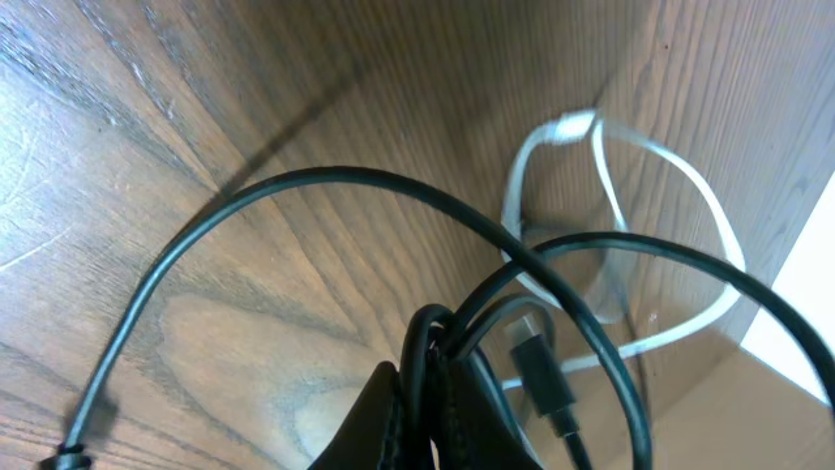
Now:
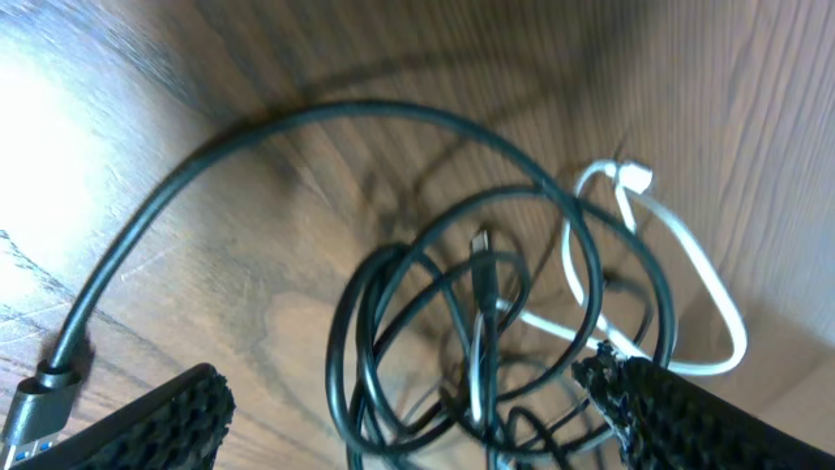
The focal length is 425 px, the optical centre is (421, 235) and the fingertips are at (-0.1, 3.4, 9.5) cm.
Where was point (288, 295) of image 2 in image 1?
[186, 297]
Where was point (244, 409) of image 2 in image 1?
[137, 418]
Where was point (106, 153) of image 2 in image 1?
out of view
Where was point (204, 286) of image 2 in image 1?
[85, 288]
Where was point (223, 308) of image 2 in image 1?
[109, 312]
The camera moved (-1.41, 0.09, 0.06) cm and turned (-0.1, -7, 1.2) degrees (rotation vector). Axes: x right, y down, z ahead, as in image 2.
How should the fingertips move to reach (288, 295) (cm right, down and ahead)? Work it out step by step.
Same point in image 1: (186, 297)
Lens distortion: small
Corrected for the turn = (186, 297) rotated by (0.1, 7, -1.2) degrees = (251, 297)
Disparity in x = 251 - 288 = -37 px
Pixels from centre = 251 - 421 = -170 px
Depth = (focal length · move right - pixels from centre · move ahead) / disparity = (425 · (-1.41) - (-170) · 0.06) / (-37) = (-599.25 - (-10.2)) / (-37) = -589.05 / (-37) = 15.9 cm
Right of the camera = (x - centre x) · depth / focal length = (288 - 421) · 15.9 / 425 = -5.0 cm
Down from the camera = (y - centre y) · depth / focal length = (295 - 235) · 15.9 / 425 = 2.2 cm
Offset = (right, down, depth) - fingertips = (-5.0, 2.2, 15.9) - (-0.1, 3.4, 9.5) = (-4.9, -1.2, 6.4) cm
Would closing now pinch that exact spot? no
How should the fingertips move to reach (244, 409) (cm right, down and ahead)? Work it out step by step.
Same point in image 1: (137, 418)
Lens distortion: small
Corrected for the turn = (137, 418) rotated by (0.1, 7, -1.2) degrees = (210, 410)
Disparity in x = 210 - 244 = -34 px
Pixels from centre = 210 - 421 = -211 px
Depth = (focal length · move right - pixels from centre · move ahead) / disparity = (425 · (-1.41) - (-211) · 0.06) / (-34) = (-599.25 - (-12.66)) / (-34) = -586.59 / (-34) = 17.3 cm
Right of the camera = (x - centre x) · depth / focal length = (244 - 421) · 17.3 / 425 = -7.2 cm
Down from the camera = (y - centre y) · depth / focal length = (409 - 235) · 17.3 / 425 = 7.1 cm
Offset = (right, down, depth) - fingertips = (-7.2, 7.1, 17.3) - (-0.1, 3.4, 9.5) = (-7.1, 3.7, 7.8) cm
Would closing now pinch that exact spot? no
